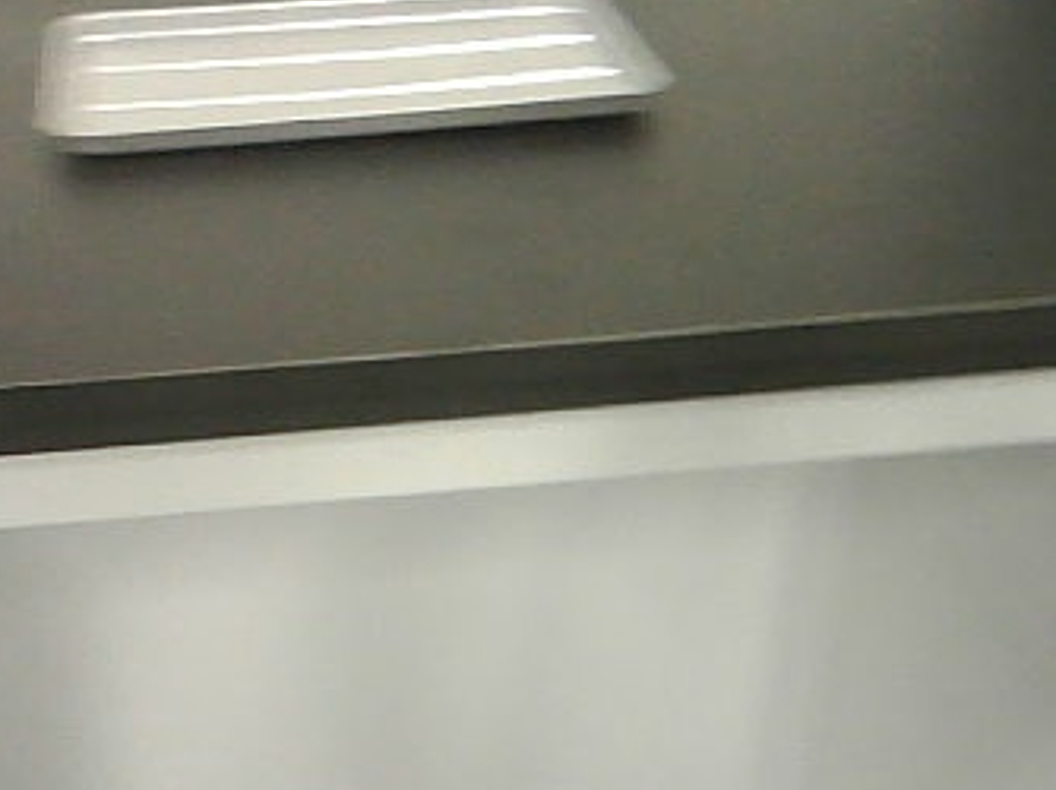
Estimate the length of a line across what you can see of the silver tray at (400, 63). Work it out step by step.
Physical size ≈ 25.9 cm
Edge pixels: (40, 87), (646, 48)
Size in pixels = √((646 − 40)² + (87 − 48)²) = 607 px
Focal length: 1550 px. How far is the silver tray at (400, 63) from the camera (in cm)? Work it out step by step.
Distance = focal length × physical size / size in pixels = 1550 × 25.9 / 607 = 66.1 cm
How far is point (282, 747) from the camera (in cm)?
106.0
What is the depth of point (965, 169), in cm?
56.6
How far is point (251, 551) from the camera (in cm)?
96.3
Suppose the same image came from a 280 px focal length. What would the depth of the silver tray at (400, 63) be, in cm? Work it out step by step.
Distance = focal length × physical size / size in pixels = 280 × 25.9 / 607 = 11.9 cm
